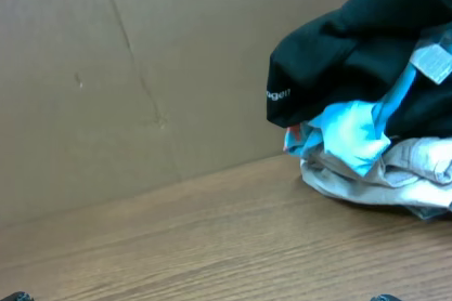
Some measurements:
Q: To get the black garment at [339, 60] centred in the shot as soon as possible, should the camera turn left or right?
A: right
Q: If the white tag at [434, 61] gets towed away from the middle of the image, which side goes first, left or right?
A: right
